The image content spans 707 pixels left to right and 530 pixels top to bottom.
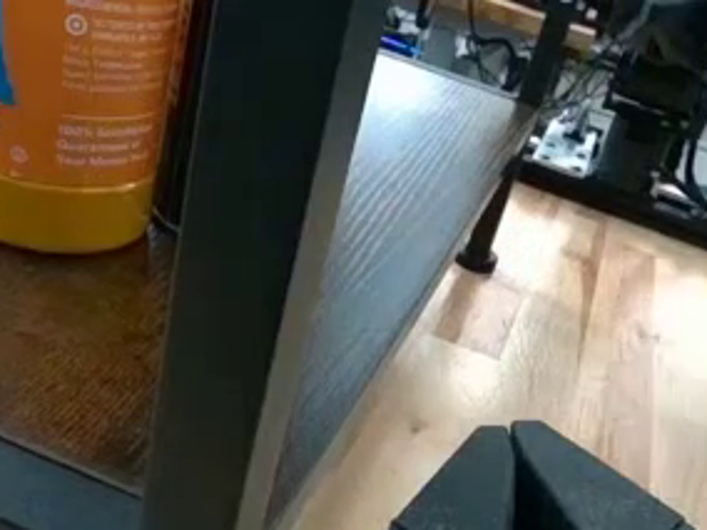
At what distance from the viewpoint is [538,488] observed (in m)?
0.081

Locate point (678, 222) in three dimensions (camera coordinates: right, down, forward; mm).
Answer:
(277, -36, 667)

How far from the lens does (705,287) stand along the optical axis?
567mm

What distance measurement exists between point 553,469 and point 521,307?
0.395 meters

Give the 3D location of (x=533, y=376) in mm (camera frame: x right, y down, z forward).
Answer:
(93, 58, 406)

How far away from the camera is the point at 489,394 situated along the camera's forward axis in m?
0.383

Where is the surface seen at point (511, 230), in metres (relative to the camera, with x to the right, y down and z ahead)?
(0.115, -0.025, 0.575)

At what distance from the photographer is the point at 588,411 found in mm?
389

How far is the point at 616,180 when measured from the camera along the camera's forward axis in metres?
0.701

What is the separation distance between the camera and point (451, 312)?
17.53 inches

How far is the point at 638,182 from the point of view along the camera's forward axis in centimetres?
69.4

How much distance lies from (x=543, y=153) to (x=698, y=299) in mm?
219

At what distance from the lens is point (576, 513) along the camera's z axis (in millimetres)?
73

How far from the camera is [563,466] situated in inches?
3.35
